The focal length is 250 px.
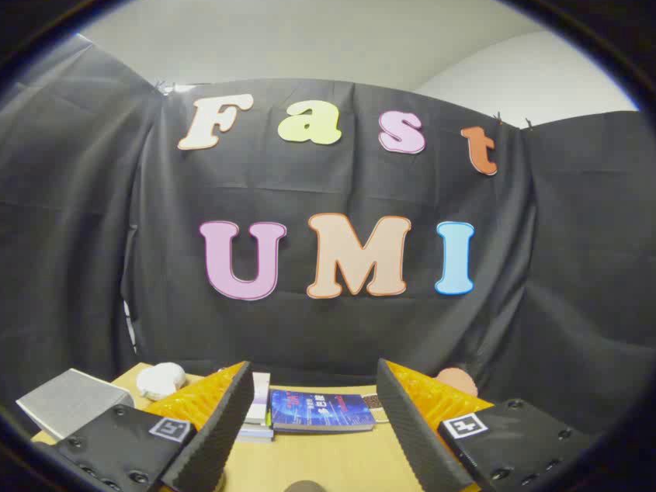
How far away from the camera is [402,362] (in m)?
0.828

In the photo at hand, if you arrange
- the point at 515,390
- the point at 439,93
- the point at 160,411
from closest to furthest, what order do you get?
the point at 160,411 → the point at 515,390 → the point at 439,93

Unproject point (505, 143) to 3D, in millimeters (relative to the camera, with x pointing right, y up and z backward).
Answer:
(795, 555, -854)

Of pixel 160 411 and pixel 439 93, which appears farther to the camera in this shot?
pixel 439 93

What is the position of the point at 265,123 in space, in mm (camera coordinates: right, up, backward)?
(-232, 535, -841)

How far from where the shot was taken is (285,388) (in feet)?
2.239

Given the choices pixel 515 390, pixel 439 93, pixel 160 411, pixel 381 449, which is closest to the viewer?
pixel 160 411

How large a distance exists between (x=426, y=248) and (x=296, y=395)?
26.75 inches

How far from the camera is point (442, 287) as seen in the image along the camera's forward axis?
848 millimetres

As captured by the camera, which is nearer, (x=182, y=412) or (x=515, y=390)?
(x=182, y=412)

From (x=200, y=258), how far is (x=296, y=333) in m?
0.453

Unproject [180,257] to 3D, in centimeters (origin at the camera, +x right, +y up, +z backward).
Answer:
(-53.7, -3.7, -82.0)

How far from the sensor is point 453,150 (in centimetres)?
85.5

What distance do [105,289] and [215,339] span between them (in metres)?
0.498

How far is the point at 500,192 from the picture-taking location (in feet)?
2.802

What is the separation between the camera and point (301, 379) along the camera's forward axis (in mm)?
811

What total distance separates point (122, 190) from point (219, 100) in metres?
0.577

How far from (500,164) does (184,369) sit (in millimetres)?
1634

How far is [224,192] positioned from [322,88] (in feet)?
2.060

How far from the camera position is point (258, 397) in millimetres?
482

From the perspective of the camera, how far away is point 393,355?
82.8 centimetres

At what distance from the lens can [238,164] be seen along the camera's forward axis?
2.741ft

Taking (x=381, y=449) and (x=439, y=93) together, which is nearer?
(x=381, y=449)
